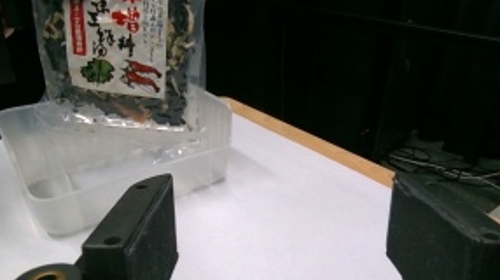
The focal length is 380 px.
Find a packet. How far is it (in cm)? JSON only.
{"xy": [119, 37], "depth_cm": 37.2}
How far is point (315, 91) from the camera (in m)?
1.84
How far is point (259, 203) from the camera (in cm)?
43.4
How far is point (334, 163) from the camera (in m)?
0.53
